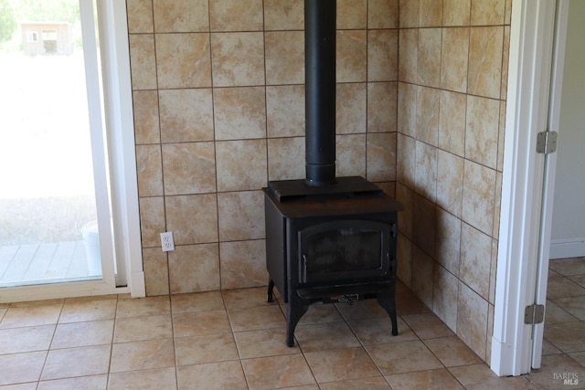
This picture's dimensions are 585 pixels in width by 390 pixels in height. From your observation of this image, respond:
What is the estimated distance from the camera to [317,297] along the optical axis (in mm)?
3045

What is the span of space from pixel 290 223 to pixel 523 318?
1049mm

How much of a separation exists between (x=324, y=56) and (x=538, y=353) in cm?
162

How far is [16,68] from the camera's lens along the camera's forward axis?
3398 mm

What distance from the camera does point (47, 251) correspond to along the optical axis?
11.9 feet

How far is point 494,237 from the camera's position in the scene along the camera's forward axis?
274cm

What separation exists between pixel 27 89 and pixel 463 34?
217cm

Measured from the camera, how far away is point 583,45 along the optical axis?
3.87 metres

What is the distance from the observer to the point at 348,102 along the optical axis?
3.65 m

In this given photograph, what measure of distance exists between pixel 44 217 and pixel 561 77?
2.63 m

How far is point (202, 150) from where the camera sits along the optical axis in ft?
11.7

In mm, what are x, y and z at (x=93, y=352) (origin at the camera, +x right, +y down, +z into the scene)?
(-901, 713, 3037)

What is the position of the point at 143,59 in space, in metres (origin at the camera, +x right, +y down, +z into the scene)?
(-0.76, -0.69, 3.39)

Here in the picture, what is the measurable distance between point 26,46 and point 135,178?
2.80 feet

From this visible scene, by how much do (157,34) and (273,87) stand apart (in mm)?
652

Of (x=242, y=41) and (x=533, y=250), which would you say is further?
(x=242, y=41)

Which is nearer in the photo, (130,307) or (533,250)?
(533,250)

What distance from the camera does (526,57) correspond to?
247 cm

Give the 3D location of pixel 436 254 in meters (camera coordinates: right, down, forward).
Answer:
(0.71, 0.29, 3.32)

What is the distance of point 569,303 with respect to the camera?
3.53m

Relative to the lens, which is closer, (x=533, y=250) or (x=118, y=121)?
(x=533, y=250)
